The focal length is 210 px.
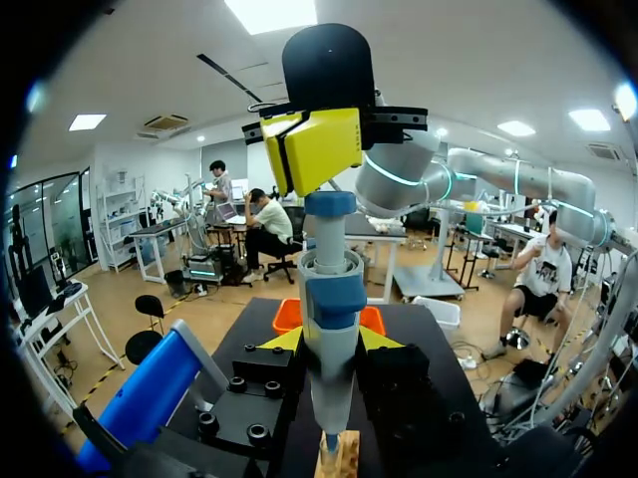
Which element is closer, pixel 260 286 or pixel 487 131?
pixel 260 286

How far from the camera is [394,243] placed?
182.8cm

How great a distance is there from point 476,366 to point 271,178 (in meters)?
5.554

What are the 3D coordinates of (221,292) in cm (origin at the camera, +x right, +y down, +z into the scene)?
(-126.3, 51.8, 224.5)

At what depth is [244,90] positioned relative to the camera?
2.159 meters

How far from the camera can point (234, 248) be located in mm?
2959

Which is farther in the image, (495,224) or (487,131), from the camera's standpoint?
(487,131)

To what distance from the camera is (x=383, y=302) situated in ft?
6.740

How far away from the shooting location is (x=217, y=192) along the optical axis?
266.0 centimetres

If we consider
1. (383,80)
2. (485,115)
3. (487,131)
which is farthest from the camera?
(487,131)

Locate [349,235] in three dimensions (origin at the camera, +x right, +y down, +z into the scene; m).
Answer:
(0.177, -0.111, 1.792)

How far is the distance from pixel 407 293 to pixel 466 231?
3.696 feet

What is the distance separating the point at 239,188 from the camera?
519.7 cm

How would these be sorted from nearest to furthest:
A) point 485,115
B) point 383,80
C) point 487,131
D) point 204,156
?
point 383,80 → point 485,115 → point 487,131 → point 204,156

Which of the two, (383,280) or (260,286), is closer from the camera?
(260,286)

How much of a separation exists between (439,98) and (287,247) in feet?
10.158

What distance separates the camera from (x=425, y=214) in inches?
146.40

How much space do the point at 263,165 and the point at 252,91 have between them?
290.5 centimetres

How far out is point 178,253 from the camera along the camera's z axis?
11.063 feet

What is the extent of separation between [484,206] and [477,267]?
131.5 cm

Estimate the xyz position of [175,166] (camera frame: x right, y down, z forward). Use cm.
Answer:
(-408.4, -219.5, 426.5)

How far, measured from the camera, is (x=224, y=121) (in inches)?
124.06

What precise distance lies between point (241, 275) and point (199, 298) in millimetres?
671
